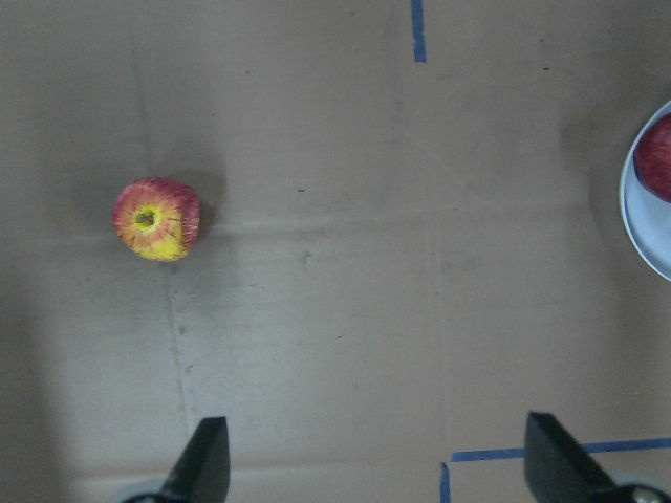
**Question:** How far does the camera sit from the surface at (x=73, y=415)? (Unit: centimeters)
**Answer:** 47.7 cm

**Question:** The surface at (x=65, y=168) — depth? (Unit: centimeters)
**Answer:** 44.3 cm

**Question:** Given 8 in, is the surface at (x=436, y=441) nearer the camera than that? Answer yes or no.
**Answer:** no

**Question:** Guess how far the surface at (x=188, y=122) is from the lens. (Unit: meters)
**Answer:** 0.434 m

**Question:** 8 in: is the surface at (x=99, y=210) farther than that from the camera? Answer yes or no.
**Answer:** yes

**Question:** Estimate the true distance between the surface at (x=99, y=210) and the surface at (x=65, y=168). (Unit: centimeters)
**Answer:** 4.8 cm

